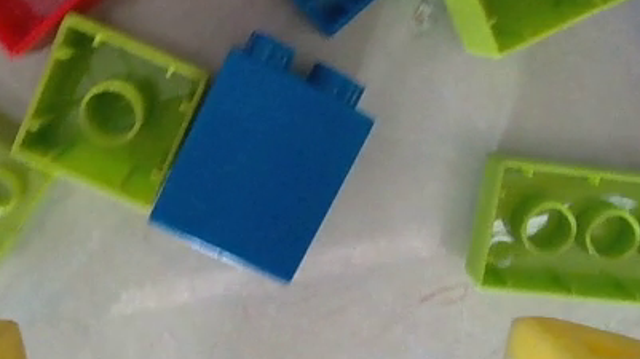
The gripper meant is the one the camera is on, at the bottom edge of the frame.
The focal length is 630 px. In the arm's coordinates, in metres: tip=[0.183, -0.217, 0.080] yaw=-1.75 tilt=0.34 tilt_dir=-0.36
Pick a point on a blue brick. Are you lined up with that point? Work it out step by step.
Blue brick: at (260, 152)
Where the gripper would land: (252, 270)
Error right in the picture: about 0.002 m
Error up in the picture: about 0.024 m
Picture right, in the arm's axes = (cos(yaw), sin(yaw)) = (cos(-1.75), sin(-1.75)) = (-0.178, -0.984)
Picture up, in the arm's axes = (-sin(yaw), cos(yaw)) = (0.984, -0.178)
Move = error right * picture right + error up * picture up = 0.002 * (-0.178, -0.984) + 0.024 * (0.984, -0.178) = (0.023, -0.006) m
Goal = tip + move = (0.183, -0.217) + (0.023, -0.006) = (0.206, -0.223) m
Length of the move = sqrt(0.023^2 + (-0.006)^2) = 0.024 m
Lined up (within 0.02 m)? 0.024 >= 0.02, so no
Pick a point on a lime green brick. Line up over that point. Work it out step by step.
Lime green brick: at (110, 109)
Where the gripper would land: (252, 270)
Error right in the picture: about -0.029 m
Error up in the picture: about 0.031 m
Picture right, in the arm's axes = (cos(yaw), sin(yaw)) = (cos(-1.75), sin(-1.75)) = (-0.178, -0.984)
Picture up, in the arm's axes = (-sin(yaw), cos(yaw)) = (0.984, -0.178)
Move = error right * picture right + error up * picture up = -0.029 * (-0.178, -0.984) + 0.031 * (0.984, -0.178) = (0.036, 0.023) m
Goal = tip + move = (0.183, -0.217) + (0.036, 0.023) = (0.219, -0.194) m
Length of the move = sqrt(0.036^2 + 0.023^2) = 0.043 m
Already lined up (within 0.02 m)? 0.043 >= 0.02, so no
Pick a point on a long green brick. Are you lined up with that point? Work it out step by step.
Long green brick: at (612, 233)
Where the gripper would land: (252, 270)
Error right in the picture: about 0.089 m
Error up in the picture: about -0.002 m
Picture right, in the arm's axes = (cos(yaw), sin(yaw)) = (cos(-1.75), sin(-1.75)) = (-0.178, -0.984)
Picture up, in the arm's axes = (-sin(yaw), cos(yaw)) = (0.984, -0.178)
Move = error right * picture right + error up * picture up = 0.089 * (-0.178, -0.984) + (-0.002) * (0.984, -0.178) = (-0.018, -0.087) m
Goal = tip + move = (0.183, -0.217) + (-0.018, -0.087) = (0.165, -0.304) m
Length of the move = sqrt((-0.018)^2 + (-0.087)^2) = 0.089 m
Lined up (within 0.02 m)? 0.089 >= 0.02, so no
